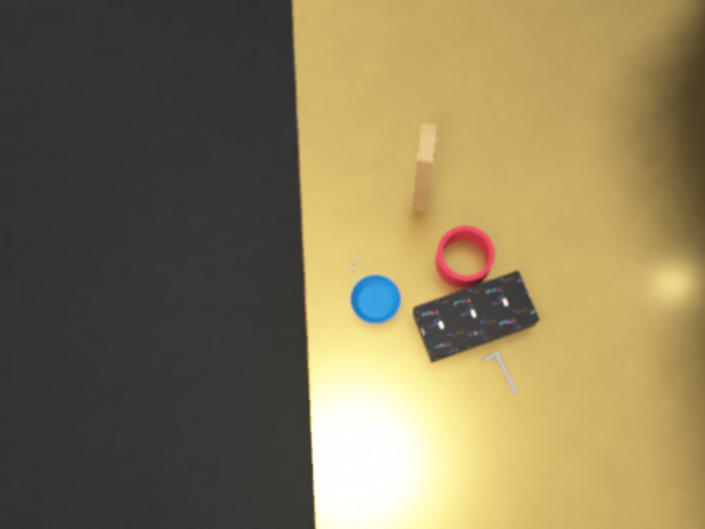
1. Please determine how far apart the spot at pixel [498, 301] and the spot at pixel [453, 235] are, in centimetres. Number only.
13.4
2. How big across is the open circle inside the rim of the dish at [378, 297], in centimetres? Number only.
8.0
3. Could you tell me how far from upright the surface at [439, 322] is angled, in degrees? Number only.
90
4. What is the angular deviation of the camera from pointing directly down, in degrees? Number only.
17
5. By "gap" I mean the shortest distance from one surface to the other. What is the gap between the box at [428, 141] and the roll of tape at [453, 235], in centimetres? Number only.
6.1
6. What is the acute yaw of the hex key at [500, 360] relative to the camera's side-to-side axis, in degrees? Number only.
67
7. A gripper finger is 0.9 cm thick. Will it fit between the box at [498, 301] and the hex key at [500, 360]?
yes
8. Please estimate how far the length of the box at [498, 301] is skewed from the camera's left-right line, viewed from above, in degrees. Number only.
19
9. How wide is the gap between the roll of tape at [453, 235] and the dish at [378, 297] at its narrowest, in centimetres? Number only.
7.4
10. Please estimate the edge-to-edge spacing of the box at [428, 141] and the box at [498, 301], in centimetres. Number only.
16.0
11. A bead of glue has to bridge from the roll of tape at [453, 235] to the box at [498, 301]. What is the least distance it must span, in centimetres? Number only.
0.9
